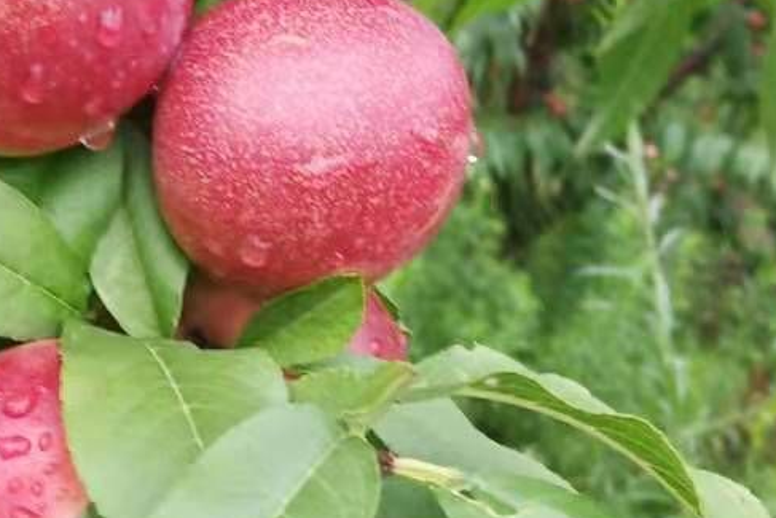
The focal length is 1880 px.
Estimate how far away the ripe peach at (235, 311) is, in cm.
46.4
